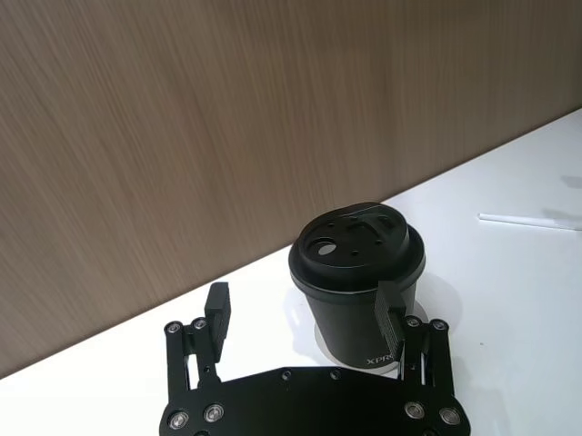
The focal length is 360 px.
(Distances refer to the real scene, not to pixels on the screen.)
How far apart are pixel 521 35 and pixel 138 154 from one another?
0.505m

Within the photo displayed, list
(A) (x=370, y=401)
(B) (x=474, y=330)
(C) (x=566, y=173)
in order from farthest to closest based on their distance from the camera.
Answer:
(C) (x=566, y=173), (B) (x=474, y=330), (A) (x=370, y=401)

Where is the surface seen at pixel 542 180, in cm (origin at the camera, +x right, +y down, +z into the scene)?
(31.3, -4.9, 43.9)

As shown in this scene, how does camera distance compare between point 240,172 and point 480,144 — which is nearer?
point 240,172

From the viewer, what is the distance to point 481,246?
1.166 feet

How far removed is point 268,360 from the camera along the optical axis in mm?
296

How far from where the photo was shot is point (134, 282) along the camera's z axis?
1.204 feet

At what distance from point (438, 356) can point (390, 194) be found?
1.193ft

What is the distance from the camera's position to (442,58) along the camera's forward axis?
42.9 cm

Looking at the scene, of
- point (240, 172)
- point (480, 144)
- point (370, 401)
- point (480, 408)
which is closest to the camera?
point (370, 401)

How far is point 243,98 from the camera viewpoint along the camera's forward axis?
1.125 feet

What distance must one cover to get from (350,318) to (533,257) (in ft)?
0.729

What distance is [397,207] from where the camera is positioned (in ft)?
1.469

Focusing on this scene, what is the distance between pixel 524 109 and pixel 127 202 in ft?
1.851

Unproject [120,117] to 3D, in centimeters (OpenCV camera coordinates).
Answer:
(-14.4, -8.7, 30.3)

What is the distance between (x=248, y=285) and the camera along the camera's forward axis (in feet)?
1.268

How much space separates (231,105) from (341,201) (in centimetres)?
18.1

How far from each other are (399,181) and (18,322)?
1.480ft

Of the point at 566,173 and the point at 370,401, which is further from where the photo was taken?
the point at 566,173

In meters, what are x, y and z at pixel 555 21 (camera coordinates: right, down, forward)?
(0.364, -0.273, 0.487)

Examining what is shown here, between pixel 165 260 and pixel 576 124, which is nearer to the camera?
pixel 165 260

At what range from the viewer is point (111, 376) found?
0.317 meters

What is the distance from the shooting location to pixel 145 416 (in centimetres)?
27.4
